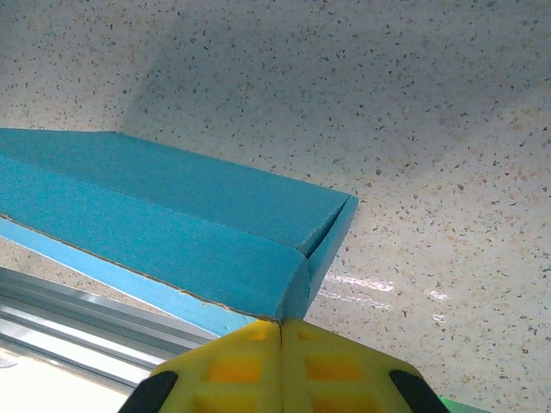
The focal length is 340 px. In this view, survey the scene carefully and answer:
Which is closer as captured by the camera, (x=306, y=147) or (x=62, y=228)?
(x=62, y=228)

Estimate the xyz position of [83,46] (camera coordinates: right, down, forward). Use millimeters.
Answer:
(-156, -131, 268)

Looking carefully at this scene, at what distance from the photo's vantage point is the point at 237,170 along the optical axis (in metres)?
0.219

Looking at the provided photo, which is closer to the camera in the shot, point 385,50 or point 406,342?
point 385,50

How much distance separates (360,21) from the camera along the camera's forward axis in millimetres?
205

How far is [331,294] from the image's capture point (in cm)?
24.8

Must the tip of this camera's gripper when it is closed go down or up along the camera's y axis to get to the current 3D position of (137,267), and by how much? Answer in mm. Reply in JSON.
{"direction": "up", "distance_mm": 18}

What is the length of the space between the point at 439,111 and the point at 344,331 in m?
0.165

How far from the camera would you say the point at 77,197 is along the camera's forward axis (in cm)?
11.9

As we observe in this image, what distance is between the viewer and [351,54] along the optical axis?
0.211 meters

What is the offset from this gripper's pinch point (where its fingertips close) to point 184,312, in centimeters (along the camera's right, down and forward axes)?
(-3.0, -0.3, 1.1)

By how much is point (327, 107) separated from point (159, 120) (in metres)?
0.130

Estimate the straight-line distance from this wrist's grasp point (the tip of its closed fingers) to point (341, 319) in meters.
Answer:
0.171

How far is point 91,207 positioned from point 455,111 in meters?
0.199

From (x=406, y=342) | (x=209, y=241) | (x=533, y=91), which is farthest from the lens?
(x=406, y=342)

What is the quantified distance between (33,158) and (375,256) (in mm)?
202

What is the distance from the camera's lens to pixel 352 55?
0.692ft

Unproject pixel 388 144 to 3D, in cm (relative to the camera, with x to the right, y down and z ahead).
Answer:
(7.2, -4.2, 21.5)

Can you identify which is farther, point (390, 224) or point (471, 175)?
point (390, 224)

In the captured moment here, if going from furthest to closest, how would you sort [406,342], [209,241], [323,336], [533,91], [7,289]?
[7,289]
[406,342]
[533,91]
[209,241]
[323,336]

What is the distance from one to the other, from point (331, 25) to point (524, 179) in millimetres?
149

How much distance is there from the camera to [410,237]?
0.223m

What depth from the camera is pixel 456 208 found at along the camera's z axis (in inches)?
8.31

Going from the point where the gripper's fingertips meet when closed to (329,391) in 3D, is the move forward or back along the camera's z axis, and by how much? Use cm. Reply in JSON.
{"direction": "back", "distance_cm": 3.5}

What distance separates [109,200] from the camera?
4.65 inches

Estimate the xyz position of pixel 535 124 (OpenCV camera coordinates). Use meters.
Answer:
(0.147, -0.049, 0.190)

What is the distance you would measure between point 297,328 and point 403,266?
6.60 inches
